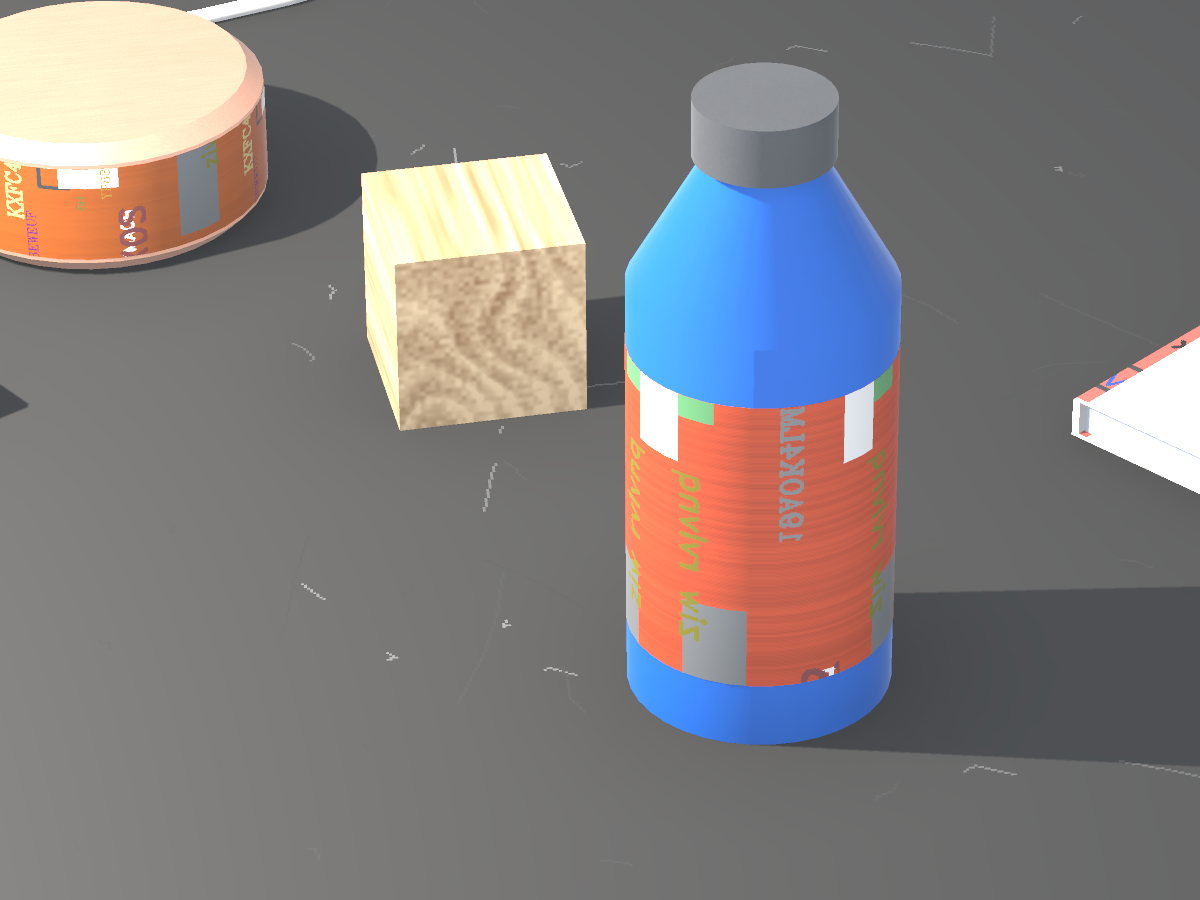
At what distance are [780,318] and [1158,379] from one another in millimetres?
184

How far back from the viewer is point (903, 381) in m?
1.22

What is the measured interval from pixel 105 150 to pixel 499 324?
0.395 feet

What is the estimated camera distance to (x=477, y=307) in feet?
3.91

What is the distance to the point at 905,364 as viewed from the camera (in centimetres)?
123.0

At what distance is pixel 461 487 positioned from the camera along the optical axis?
1.19 m

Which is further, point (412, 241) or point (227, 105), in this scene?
point (227, 105)

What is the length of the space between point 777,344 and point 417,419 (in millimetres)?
179

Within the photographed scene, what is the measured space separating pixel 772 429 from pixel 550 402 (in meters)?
0.16

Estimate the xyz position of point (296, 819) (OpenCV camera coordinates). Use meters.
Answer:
(-0.063, 0.077, 1.074)

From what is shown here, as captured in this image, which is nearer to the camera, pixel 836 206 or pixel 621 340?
pixel 836 206

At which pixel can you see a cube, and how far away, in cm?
(475, 291), 119.1 cm

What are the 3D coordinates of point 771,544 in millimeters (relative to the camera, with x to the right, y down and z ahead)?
(35, 20, 1070)

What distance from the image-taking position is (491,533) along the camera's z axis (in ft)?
3.83

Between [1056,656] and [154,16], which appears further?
[154,16]

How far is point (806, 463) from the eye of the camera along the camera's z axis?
1061 mm

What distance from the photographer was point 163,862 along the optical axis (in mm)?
1062

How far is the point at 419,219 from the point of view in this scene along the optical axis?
1.20 m
